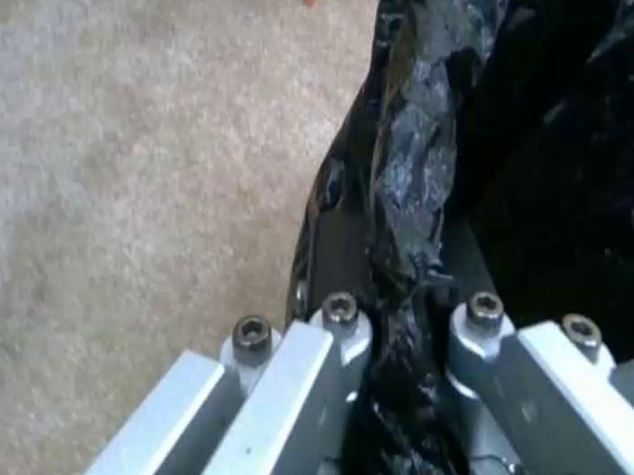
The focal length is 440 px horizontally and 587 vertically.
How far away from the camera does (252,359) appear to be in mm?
91

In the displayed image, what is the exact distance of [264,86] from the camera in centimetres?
53.9

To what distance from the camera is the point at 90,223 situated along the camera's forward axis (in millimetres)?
380

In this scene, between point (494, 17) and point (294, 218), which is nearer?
point (494, 17)

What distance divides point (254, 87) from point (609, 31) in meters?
0.419

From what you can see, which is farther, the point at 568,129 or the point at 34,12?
the point at 34,12

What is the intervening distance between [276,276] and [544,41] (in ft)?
1.019

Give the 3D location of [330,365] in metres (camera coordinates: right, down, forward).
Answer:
(0.003, 0.017, 0.082)

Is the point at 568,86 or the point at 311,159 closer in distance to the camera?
the point at 568,86

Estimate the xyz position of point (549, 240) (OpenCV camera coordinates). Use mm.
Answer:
(118, 1, 217)

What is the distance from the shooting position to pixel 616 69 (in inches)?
6.73

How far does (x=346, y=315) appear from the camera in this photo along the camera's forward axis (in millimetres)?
92

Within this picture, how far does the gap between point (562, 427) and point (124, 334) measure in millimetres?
343

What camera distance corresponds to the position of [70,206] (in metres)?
0.380

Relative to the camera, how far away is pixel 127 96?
1.478ft

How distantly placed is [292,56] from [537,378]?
21.89 inches

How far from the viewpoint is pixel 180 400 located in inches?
2.96

